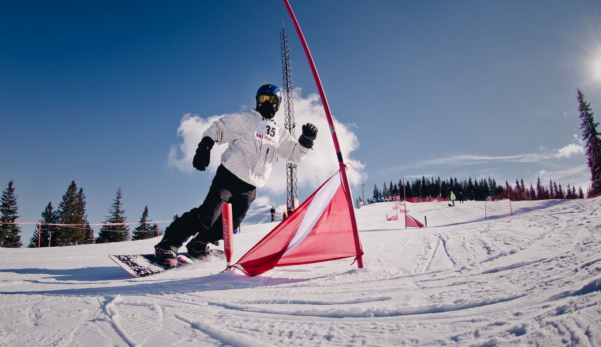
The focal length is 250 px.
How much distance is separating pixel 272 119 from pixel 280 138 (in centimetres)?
29

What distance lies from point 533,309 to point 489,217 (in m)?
19.7

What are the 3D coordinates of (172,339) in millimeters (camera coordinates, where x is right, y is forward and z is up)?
(-520, 1036, -678)

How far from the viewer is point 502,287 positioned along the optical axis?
1270 millimetres

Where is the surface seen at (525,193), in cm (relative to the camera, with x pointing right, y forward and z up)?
(6493, 7338, -567)

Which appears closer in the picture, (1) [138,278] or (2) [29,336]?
(2) [29,336]

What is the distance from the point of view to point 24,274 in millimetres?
2961

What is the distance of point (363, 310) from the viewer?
1.16 m

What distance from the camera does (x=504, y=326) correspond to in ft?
2.87

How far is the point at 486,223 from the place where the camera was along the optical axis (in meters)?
4.90

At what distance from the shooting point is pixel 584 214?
146 inches

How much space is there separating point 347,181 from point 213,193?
1583 millimetres

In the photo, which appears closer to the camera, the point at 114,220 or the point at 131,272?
the point at 131,272

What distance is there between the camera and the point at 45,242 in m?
33.0

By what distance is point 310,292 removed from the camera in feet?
5.24

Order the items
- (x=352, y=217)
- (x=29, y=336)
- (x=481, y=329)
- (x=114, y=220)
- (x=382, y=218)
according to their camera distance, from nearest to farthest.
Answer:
(x=481, y=329) → (x=29, y=336) → (x=352, y=217) → (x=382, y=218) → (x=114, y=220)

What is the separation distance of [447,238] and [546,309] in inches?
109

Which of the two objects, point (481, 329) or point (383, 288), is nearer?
point (481, 329)

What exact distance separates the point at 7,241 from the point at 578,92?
81548 millimetres

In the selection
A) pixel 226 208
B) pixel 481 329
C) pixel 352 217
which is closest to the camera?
pixel 481 329

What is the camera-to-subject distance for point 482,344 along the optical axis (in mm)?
795

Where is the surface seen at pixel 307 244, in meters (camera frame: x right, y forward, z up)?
(0.07, 2.43, -0.68)

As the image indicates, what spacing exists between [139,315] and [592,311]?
1.95 m
